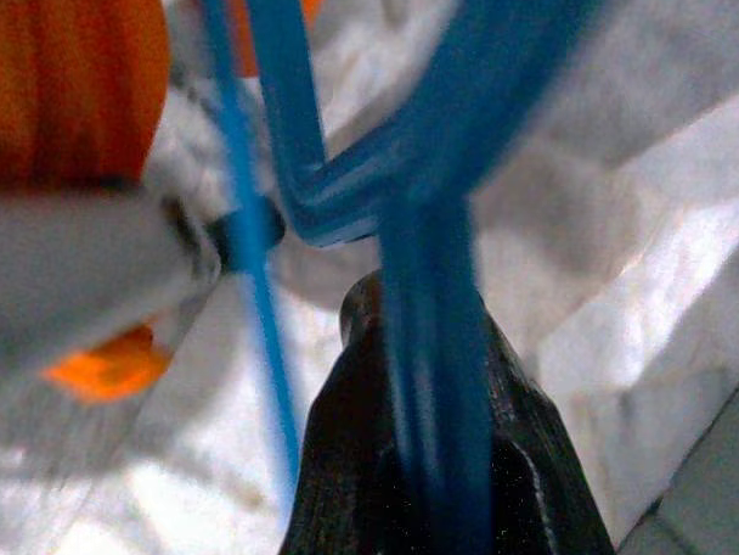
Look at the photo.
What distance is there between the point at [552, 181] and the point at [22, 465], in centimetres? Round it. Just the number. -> 78
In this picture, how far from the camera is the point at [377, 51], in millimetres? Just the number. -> 620
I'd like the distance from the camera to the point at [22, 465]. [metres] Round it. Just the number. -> 0.63
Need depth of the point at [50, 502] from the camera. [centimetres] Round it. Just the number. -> 64
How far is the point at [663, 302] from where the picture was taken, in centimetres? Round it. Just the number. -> 69
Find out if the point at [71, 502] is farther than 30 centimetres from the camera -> Yep
